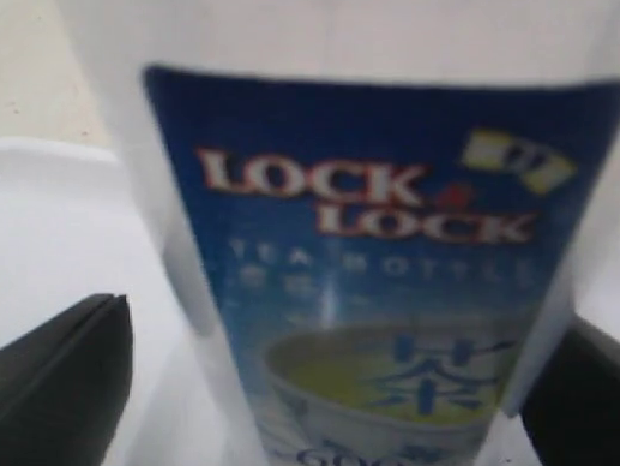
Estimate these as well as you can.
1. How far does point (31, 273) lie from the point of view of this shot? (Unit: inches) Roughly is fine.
7 in
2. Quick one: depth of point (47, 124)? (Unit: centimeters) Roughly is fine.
22 cm
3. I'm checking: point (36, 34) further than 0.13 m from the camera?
yes
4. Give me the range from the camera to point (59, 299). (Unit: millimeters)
166 mm
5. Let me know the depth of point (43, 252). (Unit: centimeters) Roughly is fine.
18 cm
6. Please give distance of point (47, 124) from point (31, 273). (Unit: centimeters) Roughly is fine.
7 cm
